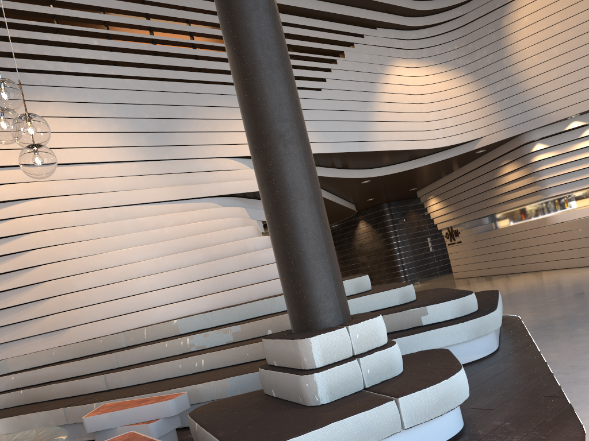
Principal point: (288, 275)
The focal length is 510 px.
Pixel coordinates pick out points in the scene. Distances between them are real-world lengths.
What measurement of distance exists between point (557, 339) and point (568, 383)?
1.37m

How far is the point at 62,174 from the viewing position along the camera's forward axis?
5661mm

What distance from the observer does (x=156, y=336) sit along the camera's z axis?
5.25 meters

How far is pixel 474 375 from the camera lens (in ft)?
12.8

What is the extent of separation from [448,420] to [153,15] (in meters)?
6.40

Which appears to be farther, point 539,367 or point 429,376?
point 539,367

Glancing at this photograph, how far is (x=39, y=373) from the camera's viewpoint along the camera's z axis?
540cm

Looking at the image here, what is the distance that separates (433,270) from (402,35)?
7318 mm

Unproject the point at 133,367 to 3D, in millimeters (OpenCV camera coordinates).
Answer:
(-1522, 905, 4984)

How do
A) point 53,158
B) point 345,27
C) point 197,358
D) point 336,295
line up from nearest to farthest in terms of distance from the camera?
1. point 53,158
2. point 336,295
3. point 197,358
4. point 345,27

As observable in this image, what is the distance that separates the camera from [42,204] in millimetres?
5489

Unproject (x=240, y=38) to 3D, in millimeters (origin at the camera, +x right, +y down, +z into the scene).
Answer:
(-283, -1401, 2999)

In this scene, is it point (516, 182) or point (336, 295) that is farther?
point (516, 182)

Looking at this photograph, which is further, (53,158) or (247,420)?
(247,420)

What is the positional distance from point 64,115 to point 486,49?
7.76 meters

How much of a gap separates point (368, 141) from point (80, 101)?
4.82 metres

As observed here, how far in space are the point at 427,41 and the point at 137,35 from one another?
5.98m

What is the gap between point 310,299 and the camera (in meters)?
2.97

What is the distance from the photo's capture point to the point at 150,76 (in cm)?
647

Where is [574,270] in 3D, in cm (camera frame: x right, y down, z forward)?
(531, -9, 940)

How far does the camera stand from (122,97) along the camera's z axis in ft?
20.3

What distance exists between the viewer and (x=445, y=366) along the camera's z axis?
287cm

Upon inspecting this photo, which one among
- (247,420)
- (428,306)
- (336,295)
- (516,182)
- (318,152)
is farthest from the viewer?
(516,182)
